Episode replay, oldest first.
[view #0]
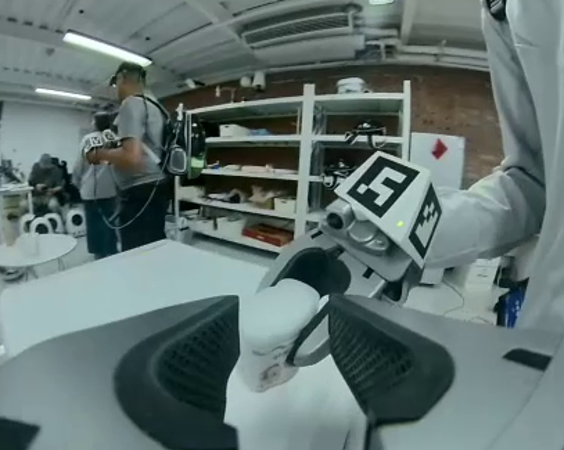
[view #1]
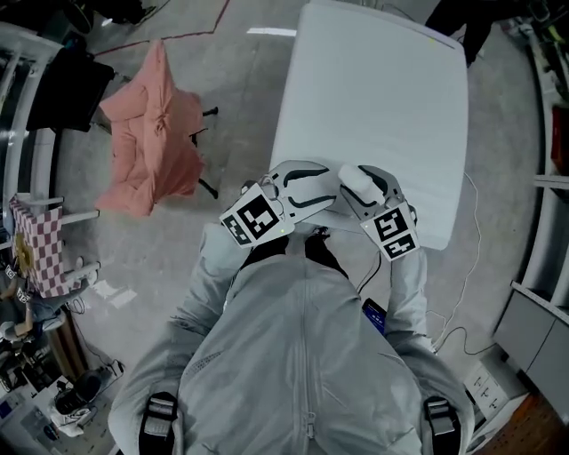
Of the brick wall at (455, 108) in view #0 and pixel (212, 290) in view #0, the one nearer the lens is pixel (212, 290) in view #0.
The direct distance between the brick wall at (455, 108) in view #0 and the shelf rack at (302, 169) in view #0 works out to 219 centimeters.
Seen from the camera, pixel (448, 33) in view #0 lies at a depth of 153 centimeters.
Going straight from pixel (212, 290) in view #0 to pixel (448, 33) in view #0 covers 352 centimeters.
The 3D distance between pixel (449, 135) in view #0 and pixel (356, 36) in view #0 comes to 169 centimeters.
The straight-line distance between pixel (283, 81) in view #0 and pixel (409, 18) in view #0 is 191 centimeters.
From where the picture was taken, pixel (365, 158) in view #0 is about 247 centimeters away.
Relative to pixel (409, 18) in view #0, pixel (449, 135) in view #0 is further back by 75 centimeters.
